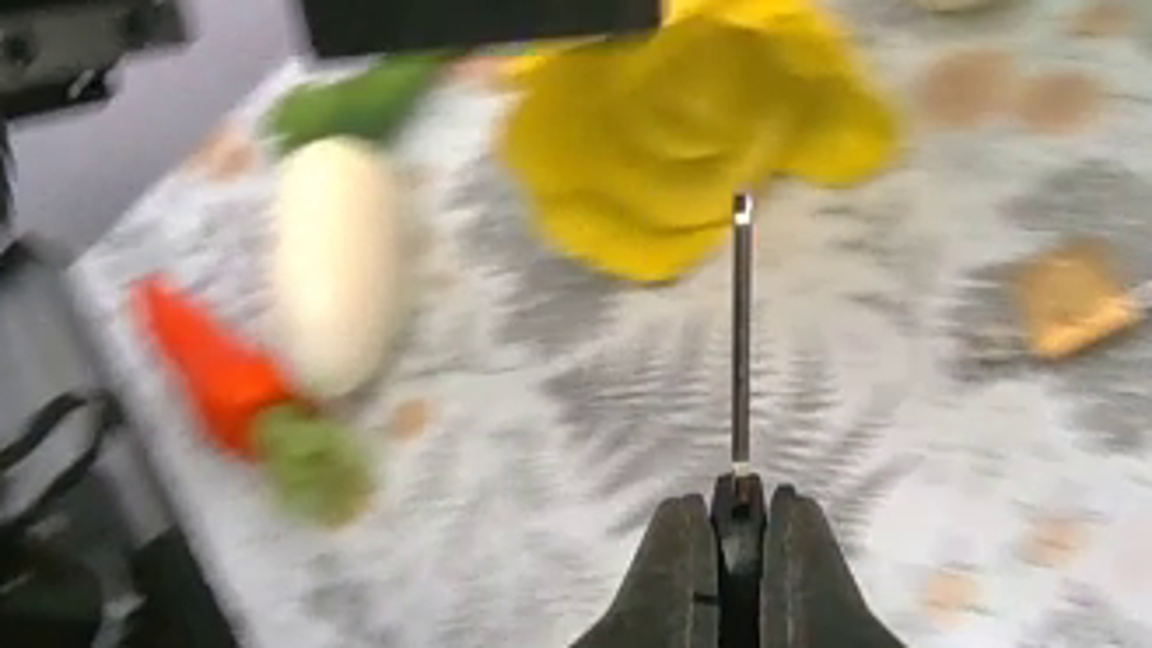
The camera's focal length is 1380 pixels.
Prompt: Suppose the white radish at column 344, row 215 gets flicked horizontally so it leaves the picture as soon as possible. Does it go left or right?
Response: left

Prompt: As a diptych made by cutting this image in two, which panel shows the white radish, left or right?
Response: left

